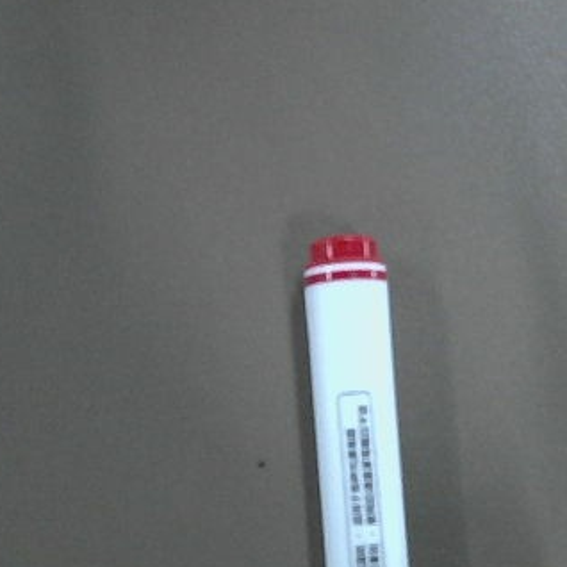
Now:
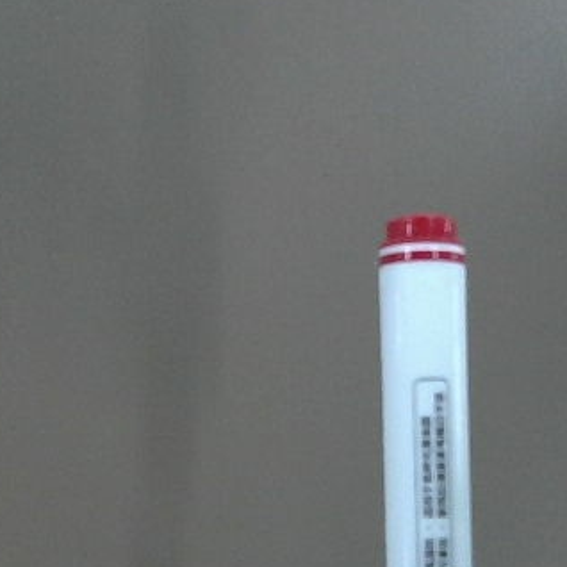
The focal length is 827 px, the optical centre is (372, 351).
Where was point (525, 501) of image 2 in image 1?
[98, 114]
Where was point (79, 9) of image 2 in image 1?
out of view
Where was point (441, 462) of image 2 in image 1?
moved
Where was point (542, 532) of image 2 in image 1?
[135, 160]
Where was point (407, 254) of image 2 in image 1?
moved
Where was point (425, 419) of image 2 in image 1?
moved
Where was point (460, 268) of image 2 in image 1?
moved
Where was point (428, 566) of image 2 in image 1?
moved
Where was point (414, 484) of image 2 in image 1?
moved
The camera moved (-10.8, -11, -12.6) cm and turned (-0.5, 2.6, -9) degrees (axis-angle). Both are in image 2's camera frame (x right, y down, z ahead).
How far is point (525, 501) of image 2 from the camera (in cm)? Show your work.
Match in image 1: (98, 114)
Lens distortion: small
Corrected for the turn = (98, 114) rotated by (0.5, -2.6, 9) degrees = (97, 59)
Shift in y = 59 - 501 = -442 px
Pixels from centre = 59 - 351 = -292 px
Depth = (focal length * move down - pixels from centre * move ahead) / shift = (827 * (-11) - (-292) * (-12.6)) / (-442) = (-9097 - 3679.2) / (-442) = -12776.2 / (-442) = 28.9 cm
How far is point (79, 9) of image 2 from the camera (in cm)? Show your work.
Match in image 1: out of view, so can't triangulate
Depth ~ 28.7 cm
